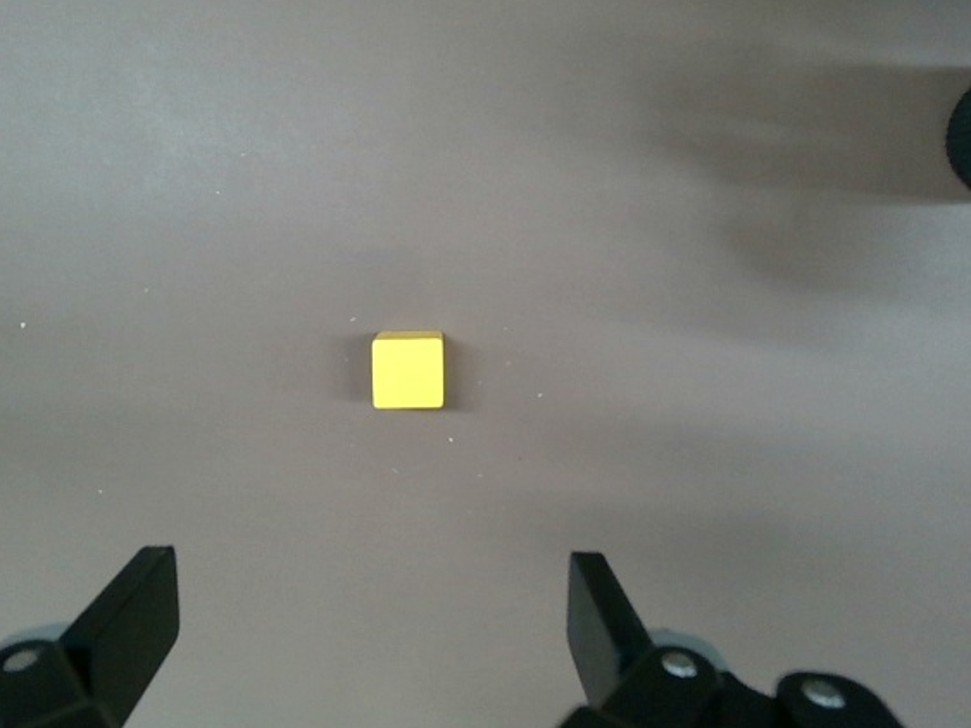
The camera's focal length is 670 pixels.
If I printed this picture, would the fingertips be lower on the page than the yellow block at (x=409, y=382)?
yes

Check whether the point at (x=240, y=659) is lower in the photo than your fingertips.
yes

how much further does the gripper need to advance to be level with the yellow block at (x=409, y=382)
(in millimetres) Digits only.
309

